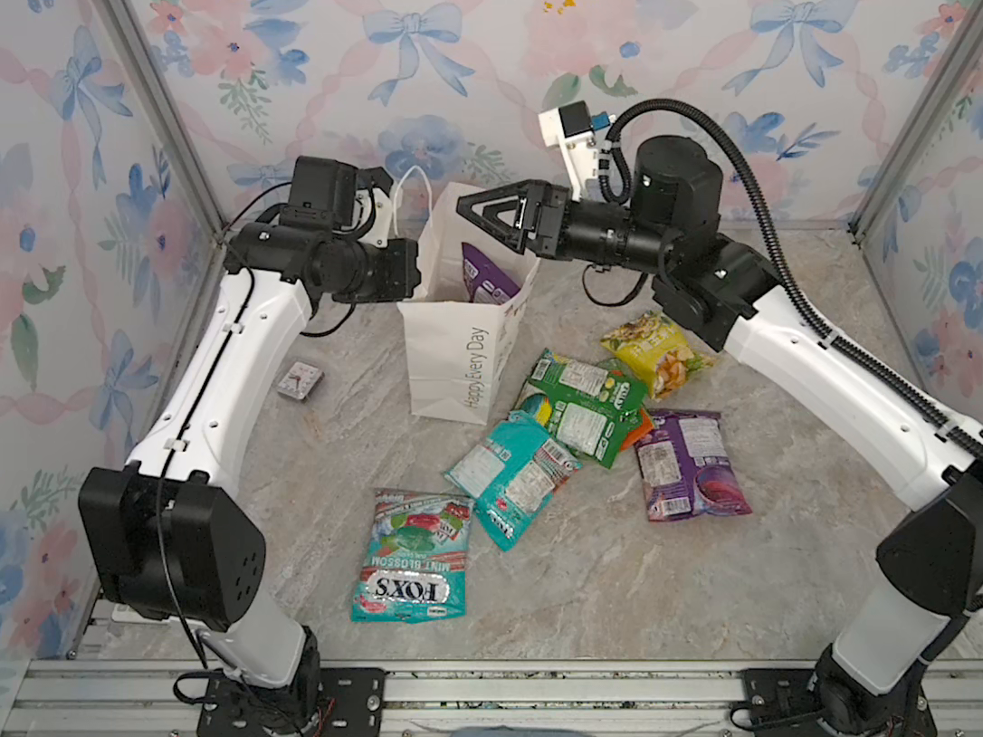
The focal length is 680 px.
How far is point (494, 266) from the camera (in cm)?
95.6
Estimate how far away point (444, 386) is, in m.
0.905
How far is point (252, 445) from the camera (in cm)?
95.8
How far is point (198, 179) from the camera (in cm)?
116.0
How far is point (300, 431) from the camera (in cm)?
96.9
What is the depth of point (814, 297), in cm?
113.7
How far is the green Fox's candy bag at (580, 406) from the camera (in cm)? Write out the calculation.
Opposite edges: (563, 447), (598, 364)
Real size ~ 13.0 cm
Size in the image = sqrt((598 - 563)**2 + (447 - 364)**2) = 90 px
Distance from the camera = focal length * real size / size in the image = 680 * 13.0 / 90 = 98.2 cm
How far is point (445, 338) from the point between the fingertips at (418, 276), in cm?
8.2
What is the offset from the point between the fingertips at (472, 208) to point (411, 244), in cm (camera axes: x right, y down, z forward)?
-6.8, 3.0, 5.6
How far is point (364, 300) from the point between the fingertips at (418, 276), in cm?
10.4
